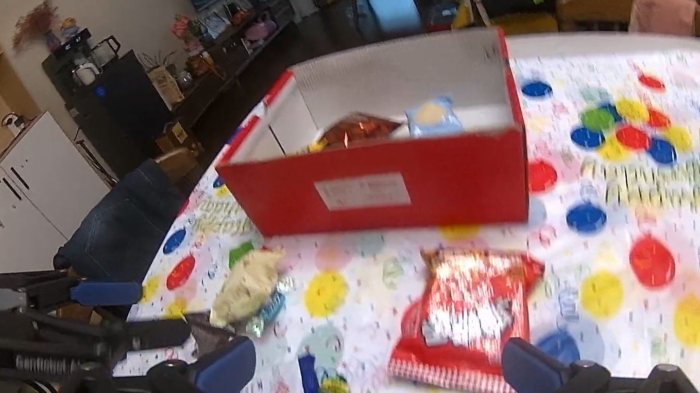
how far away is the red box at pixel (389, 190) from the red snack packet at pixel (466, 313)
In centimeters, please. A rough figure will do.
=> 12 centimeters
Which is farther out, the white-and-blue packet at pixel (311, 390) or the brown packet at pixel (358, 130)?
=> the brown packet
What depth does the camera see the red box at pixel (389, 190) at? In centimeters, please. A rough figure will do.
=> 32 centimeters
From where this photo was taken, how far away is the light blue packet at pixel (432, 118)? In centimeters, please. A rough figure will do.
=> 38 centimeters
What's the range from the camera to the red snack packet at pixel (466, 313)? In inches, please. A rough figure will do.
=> 10 inches
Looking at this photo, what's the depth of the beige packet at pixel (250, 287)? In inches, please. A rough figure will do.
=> 12 inches
